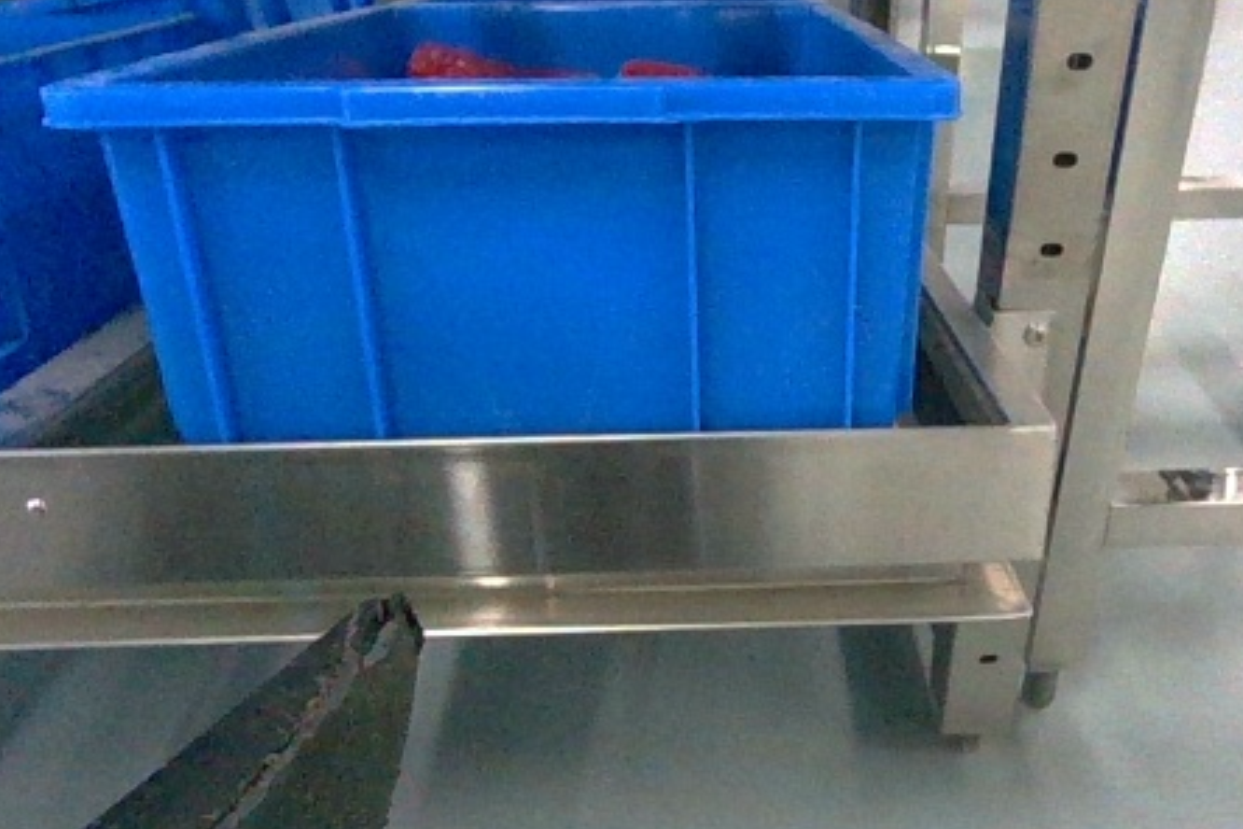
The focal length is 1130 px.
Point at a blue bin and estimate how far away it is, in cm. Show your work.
Pixel: (382, 253)
Opposite edges: (127, 226), (921, 210)
Size in pixels = sqrt((921 - 127)^2 + (226 - 210)^2) = 794 px
Actual size ≈ 32.3 cm
Distance = focal length * actual size / size in pixels = 1130 * 32.3 / 794 = 46.0 cm
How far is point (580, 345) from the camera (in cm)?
48.2
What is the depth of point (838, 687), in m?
0.854
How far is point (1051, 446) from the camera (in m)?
0.510
